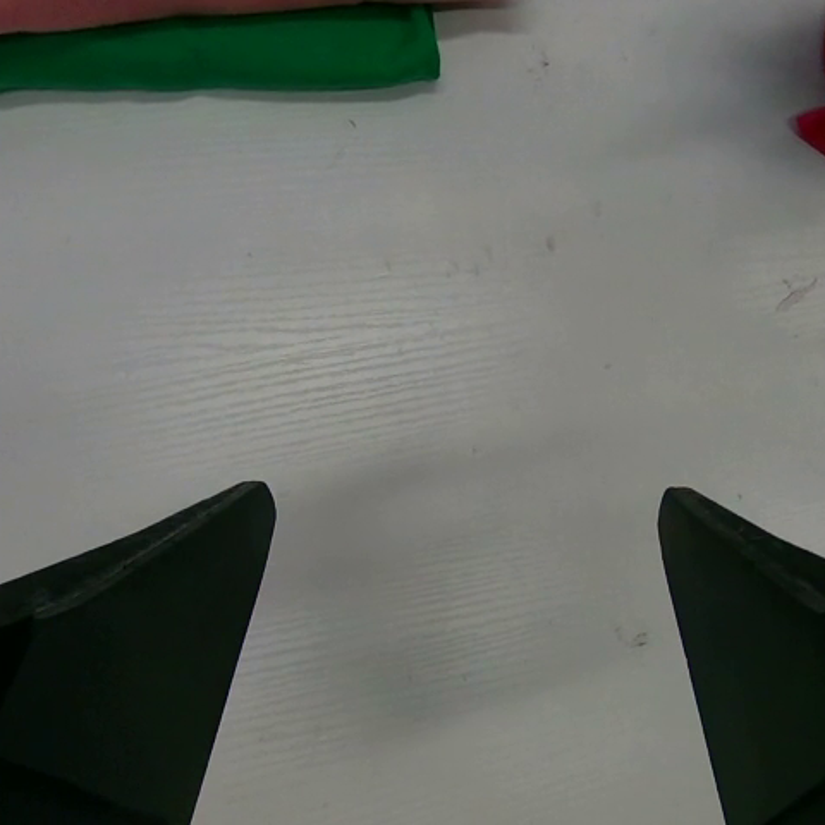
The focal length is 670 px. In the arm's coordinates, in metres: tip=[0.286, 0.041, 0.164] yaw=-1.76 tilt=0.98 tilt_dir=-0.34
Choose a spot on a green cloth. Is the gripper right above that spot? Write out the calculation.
Green cloth: at (356, 47)
Going straight down, the gripper lands at: (400, 487)
Gap right in the image ~ -0.024 m
Gap up in the image ~ 0.180 m
Image right, in the arm's axes = (cos(yaw), sin(yaw)) = (cos(-1.76), sin(-1.76)) = (-0.188, -0.982)
Image up, in the arm's axes = (-sin(yaw), cos(yaw)) = (0.982, -0.188)
Move = gap right * image right + gap up * image up = -0.024 * (-0.188, -0.982) + 0.180 * (0.982, -0.188) = (0.181, -0.010) m
Target = tip + move = (0.286, 0.041) + (0.181, -0.010) = (0.467, 0.031) m
Length of the move = sqrt(0.181**2 + (-0.010)**2) = 0.181 m
Lined up (within 0.02 m)? 0.181 >= 0.02, so no
